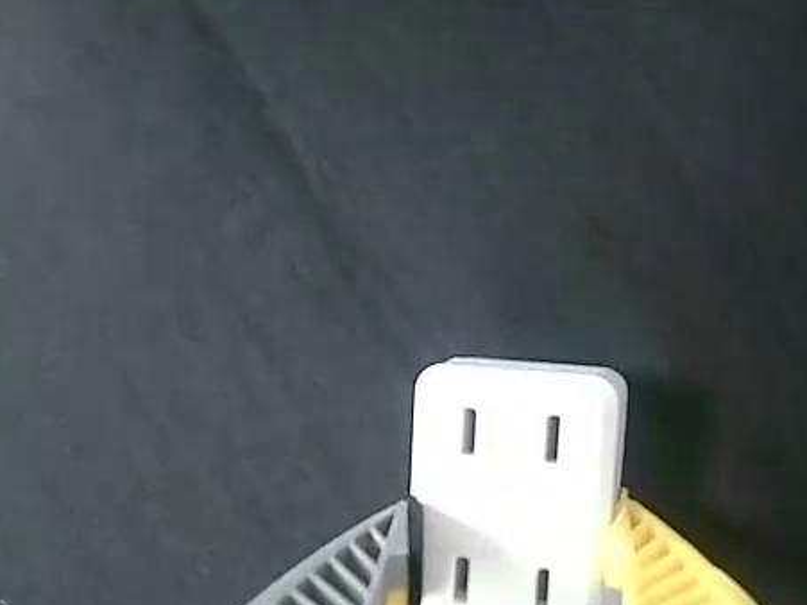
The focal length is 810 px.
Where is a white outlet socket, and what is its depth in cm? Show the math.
Position in the image: (518, 457)
Opposite edges: (423, 537), (601, 550)
Size in the image = √((601 − 423)² + (550 − 537)²) = 178 px
True size ≈ 2.8 cm
Distance = focal length × true size / size in the image = 810 × 2.8 / 178 = 12.7 cm
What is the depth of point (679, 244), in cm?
15.0
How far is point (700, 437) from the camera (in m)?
0.154
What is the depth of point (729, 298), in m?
0.148
